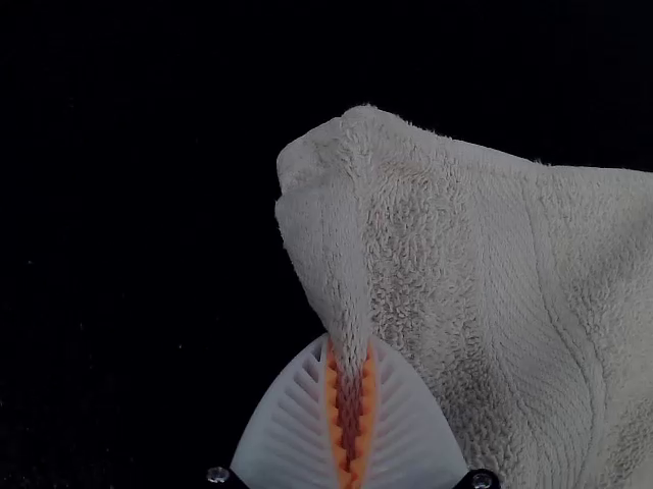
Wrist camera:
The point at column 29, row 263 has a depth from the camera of 101 millimeters.
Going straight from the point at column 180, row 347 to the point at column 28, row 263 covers 39 millimeters.
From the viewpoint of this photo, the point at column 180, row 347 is 106 millimeters away.
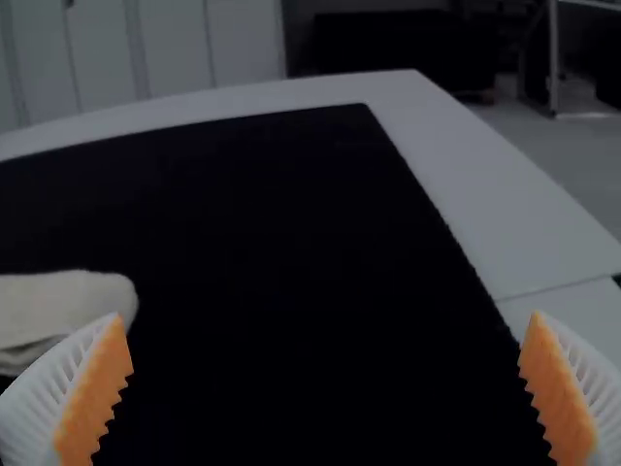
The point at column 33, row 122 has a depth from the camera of 3316 millimeters.
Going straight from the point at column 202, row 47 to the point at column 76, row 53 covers 916 millimeters.
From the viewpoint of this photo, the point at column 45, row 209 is 612 millimeters away.
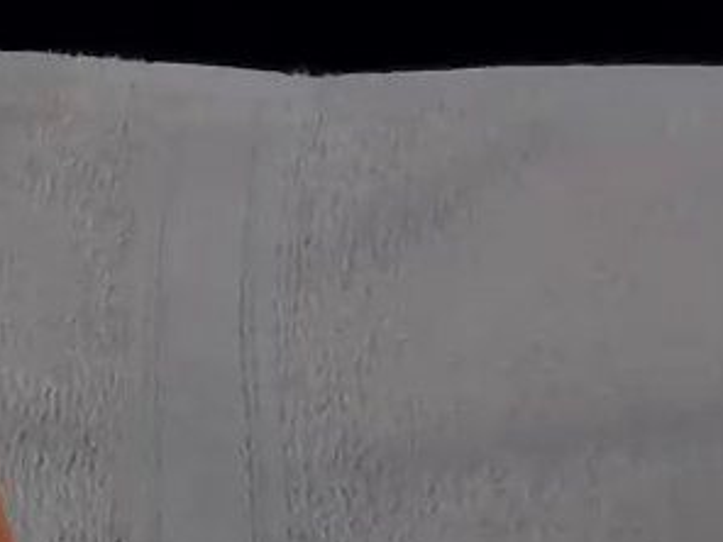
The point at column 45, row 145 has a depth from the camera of 245 millimeters.
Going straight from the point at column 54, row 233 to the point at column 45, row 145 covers 20 millimeters.
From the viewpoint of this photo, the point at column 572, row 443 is 221 millimeters away.
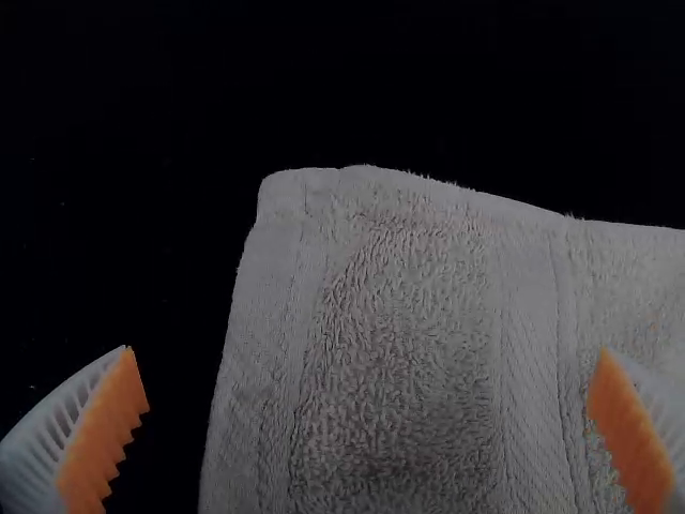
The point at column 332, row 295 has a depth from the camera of 127 millimeters.
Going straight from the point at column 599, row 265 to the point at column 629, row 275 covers 11 millimeters.
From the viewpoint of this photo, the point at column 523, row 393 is 129 millimeters away.
